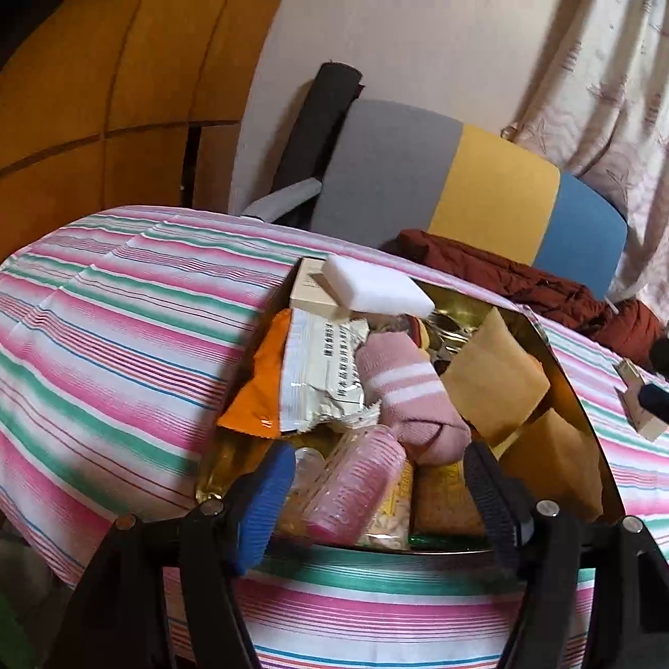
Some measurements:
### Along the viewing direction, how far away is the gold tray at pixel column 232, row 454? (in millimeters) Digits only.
175

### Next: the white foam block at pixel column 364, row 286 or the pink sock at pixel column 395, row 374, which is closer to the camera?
pink sock

